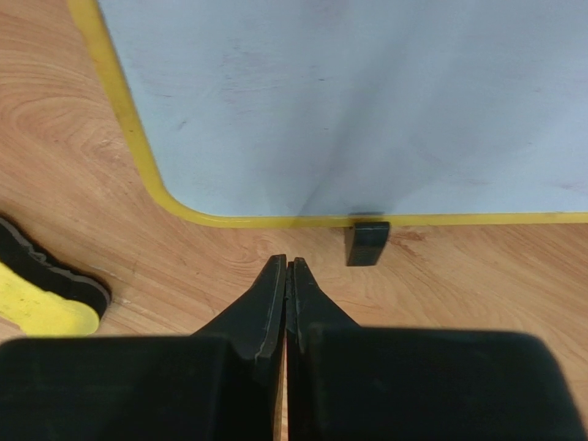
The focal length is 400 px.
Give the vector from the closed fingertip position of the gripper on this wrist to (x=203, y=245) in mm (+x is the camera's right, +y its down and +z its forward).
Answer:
(-38, -5, 35)

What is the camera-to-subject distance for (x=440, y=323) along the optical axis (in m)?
0.21

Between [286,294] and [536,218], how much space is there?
0.373ft

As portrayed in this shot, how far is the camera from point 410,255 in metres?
0.19

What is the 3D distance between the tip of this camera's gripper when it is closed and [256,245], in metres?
0.04

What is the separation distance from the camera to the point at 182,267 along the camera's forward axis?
188 millimetres

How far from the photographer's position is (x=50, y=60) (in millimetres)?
151

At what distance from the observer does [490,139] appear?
12.2 centimetres

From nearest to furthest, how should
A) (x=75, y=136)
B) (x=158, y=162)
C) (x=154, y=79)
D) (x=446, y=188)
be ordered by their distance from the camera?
1. (x=154, y=79)
2. (x=158, y=162)
3. (x=446, y=188)
4. (x=75, y=136)

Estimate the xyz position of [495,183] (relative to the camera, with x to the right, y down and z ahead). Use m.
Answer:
(0.070, -0.013, 0.139)

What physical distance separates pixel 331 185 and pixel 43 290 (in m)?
0.13

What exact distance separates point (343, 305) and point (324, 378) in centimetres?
17.1

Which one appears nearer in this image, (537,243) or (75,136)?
(75,136)

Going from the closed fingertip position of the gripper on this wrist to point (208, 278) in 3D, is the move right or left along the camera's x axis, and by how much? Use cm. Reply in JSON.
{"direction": "left", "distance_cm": 3.7}

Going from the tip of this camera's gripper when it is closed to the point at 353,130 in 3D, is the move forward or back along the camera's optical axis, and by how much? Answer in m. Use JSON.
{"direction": "back", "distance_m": 0.032}

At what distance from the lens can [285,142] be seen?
11.9 cm

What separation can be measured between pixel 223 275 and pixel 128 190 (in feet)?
0.19

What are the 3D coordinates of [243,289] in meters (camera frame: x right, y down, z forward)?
(-0.025, 0.034, 0.194)

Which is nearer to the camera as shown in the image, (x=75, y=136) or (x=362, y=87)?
(x=362, y=87)

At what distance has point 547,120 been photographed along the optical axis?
11.8cm

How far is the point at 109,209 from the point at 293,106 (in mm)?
110

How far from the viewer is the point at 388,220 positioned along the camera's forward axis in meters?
0.15

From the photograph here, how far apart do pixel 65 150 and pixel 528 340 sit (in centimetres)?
17.9

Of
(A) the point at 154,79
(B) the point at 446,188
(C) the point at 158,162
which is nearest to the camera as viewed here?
(A) the point at 154,79

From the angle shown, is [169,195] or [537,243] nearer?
[169,195]

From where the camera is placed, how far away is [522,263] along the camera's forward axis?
0.642 ft

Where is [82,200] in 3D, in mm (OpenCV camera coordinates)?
(-94, -9, 173)
